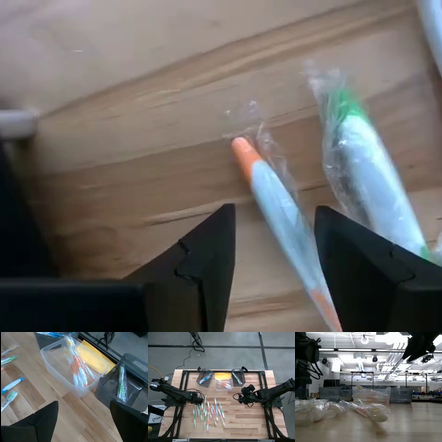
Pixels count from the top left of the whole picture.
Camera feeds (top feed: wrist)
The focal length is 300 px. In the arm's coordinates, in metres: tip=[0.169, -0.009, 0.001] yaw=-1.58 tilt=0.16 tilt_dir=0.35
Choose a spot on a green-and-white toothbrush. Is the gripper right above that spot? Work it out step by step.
Green-and-white toothbrush: at (365, 175)
Going straight down, the gripper lands at: (273, 221)
Error right in the picture ≈ 0.030 m
Error up in the picture ≈ 0.018 m
Picture right, in the arm's axes = (cos(yaw), sin(yaw)) = (cos(-1.58), sin(-1.58)) = (-0.009, -1.000)
Picture up, in the arm's axes = (-sin(yaw), cos(yaw)) = (1.000, -0.009)
Move = error right × picture right + error up × picture up = 0.030 × (-0.009, -1.000) + 0.018 × (1.000, -0.009) = (0.018, -0.030) m
Target = tip + move = (0.169, -0.009) + (0.018, -0.030) = (0.187, -0.039) m
Distance to move = √(0.018² + (-0.030)²) = 0.035 m
Lined up (within 0.02 m)? 0.035 ≥ 0.02, so no
